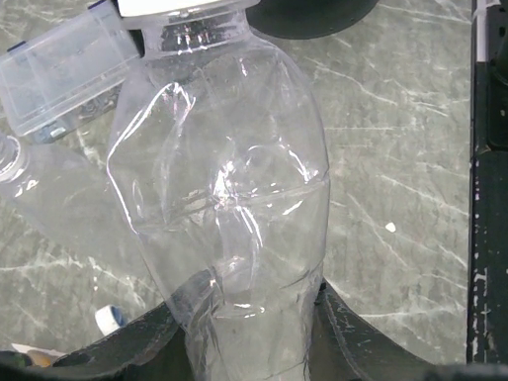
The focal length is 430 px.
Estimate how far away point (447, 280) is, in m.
0.389
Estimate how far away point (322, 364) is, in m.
0.100
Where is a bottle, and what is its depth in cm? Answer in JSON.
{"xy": [44, 178], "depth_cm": 28.5}
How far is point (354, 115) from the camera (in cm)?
47.8
